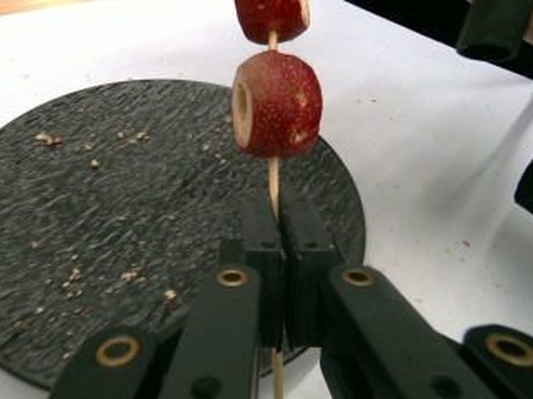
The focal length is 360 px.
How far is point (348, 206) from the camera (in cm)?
19.6
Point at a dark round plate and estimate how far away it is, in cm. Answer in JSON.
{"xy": [82, 221], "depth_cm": 18.3}
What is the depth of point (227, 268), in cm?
7.4
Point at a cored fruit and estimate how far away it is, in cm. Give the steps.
Position in the image: (277, 95)
Edge pixels: (277, 52), (277, 155)
Size in pixels = 155 - 52 = 103 px
Actual size: about 2.4 cm
Depth = focal length * actual size / size in pixels = 360 * 2.4 / 103 = 8.4 cm
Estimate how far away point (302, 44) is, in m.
0.381
